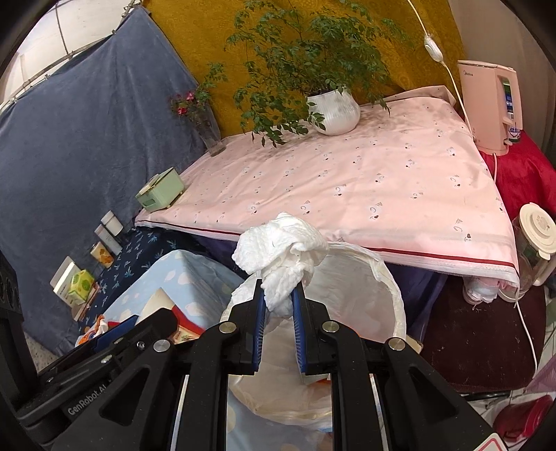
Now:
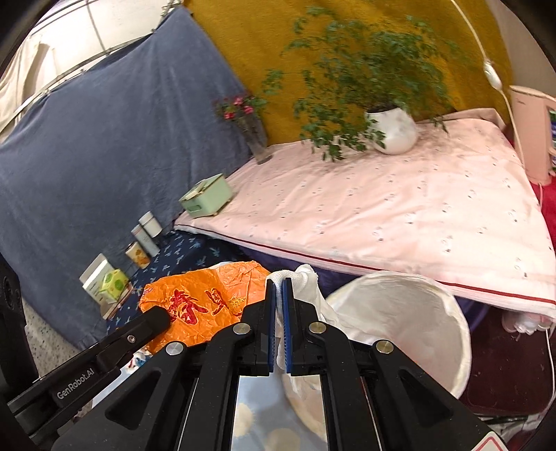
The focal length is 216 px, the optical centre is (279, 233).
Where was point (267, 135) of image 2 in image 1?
[219, 128]
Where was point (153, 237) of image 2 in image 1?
[115, 235]
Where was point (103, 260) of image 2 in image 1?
[70, 262]
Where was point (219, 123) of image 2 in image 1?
[173, 119]
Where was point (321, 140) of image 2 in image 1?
[260, 126]
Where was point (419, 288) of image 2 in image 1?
[347, 256]
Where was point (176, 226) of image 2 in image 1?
[135, 223]
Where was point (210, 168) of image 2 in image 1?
[166, 164]
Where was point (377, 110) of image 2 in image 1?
[317, 94]
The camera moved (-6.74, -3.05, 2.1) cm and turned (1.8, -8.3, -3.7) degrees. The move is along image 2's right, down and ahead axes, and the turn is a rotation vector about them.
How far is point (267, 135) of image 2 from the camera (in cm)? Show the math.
In image 1: (219, 128)
Lens distortion: too large to triangulate
Estimated depth: about 118.6 cm
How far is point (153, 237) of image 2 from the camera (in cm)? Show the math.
In image 1: (115, 235)
Lens distortion: too large to triangulate
Estimated depth: about 101.7 cm
